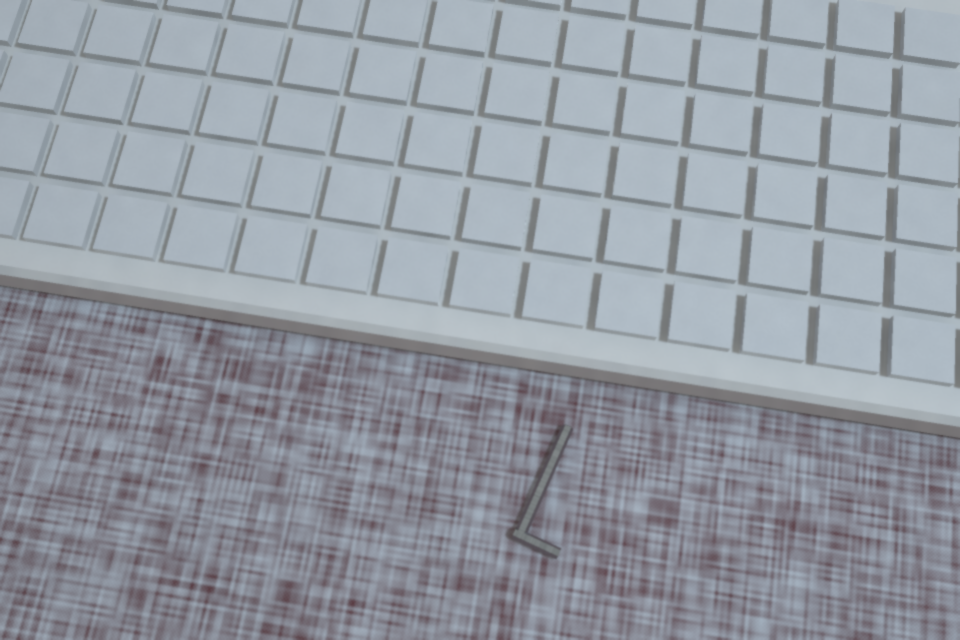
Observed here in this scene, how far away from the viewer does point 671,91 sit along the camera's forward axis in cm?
29.3

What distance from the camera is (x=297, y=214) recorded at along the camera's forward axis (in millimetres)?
282

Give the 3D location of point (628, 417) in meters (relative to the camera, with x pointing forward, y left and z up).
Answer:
(0.281, -0.040, -0.026)

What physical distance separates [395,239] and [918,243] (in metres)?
0.14

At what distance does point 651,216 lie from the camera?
281 millimetres

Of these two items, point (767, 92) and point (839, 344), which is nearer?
point (839, 344)

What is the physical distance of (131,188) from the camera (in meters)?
0.28

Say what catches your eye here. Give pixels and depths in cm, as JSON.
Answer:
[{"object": "hex key", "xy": [538, 497], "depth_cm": 27.1}]

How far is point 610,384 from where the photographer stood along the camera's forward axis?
0.28 m

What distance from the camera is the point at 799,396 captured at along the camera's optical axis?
0.27 metres

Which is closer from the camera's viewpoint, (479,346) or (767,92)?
(479,346)

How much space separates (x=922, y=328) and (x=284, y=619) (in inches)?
7.04

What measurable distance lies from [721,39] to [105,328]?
19.0 centimetres

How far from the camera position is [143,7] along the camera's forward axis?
0.996 ft

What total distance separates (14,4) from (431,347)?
0.16m

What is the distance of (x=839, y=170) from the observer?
0.949 feet

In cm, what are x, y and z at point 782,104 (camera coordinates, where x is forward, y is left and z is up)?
(29.6, -8.5, 6.1)
